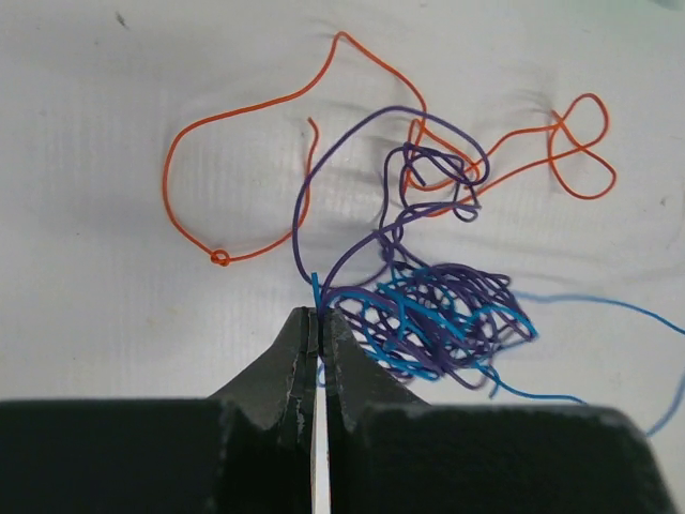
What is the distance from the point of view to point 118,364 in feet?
0.729

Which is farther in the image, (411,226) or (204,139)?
(411,226)

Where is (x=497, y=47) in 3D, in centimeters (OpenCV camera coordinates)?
(7.6, -10.3, 23.2)

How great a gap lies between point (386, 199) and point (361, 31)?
0.079 metres

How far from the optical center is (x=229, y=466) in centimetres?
3.6

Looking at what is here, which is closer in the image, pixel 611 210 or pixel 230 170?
pixel 230 170

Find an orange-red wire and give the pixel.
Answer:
[221, 115]

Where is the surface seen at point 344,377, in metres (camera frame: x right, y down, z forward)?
(0.000, 0.023, 0.088)

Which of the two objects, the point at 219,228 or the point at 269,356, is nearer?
the point at 269,356

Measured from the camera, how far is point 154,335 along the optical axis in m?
0.223

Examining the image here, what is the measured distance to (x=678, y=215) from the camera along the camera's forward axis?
0.284m

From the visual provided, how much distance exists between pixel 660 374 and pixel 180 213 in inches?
12.53

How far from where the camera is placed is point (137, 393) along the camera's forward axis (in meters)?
0.228

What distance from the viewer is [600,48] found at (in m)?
0.246

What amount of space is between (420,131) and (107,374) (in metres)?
0.195

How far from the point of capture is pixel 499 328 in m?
0.271

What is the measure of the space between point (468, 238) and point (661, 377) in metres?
0.181

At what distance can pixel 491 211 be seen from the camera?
0.827 ft
